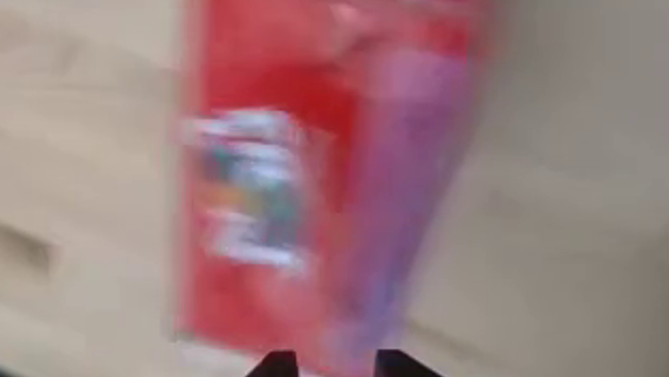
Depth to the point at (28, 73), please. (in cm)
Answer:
25.4 centimeters
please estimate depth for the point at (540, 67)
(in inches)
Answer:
8.2 inches
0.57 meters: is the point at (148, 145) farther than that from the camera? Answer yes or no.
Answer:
no
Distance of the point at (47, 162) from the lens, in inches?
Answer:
10.6 inches
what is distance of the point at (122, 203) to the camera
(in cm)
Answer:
26.9 centimeters
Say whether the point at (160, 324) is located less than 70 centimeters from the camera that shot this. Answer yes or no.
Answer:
yes
